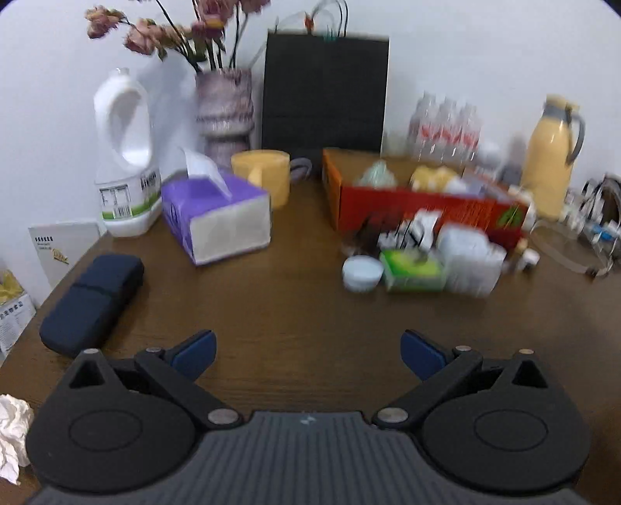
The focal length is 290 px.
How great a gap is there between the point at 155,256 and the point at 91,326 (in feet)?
0.504

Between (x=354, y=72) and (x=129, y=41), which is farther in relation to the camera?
(x=354, y=72)

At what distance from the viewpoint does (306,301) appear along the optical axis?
0.899ft

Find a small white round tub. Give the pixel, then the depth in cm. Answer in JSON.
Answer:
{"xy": [363, 273], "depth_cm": 28.4}

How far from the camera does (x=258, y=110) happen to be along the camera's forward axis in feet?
1.941

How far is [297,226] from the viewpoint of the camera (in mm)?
405

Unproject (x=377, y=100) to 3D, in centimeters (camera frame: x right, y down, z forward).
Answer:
(14.0, -32.8, 52.1)

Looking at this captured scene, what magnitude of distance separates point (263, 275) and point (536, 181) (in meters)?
0.689

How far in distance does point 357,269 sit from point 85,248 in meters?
0.967

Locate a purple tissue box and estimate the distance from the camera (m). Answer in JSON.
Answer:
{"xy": [217, 218], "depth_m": 0.291}

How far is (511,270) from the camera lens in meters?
0.332

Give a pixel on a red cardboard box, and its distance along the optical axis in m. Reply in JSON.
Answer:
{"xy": [408, 206], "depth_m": 0.366}

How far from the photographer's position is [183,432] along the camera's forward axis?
0.163 feet

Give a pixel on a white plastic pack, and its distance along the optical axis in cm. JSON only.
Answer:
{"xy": [472, 262], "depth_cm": 27.3}

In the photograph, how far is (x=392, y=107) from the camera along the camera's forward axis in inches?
24.80

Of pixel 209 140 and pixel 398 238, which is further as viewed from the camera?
pixel 209 140

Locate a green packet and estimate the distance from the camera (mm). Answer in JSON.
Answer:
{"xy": [413, 270], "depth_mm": 287}

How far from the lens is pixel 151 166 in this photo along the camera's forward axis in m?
0.354

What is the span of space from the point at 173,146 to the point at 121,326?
590 mm

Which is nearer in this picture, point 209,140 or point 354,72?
point 354,72

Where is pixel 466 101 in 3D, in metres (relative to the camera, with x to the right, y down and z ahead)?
(0.422, -0.426, 0.610)

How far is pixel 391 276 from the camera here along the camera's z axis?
0.284 meters
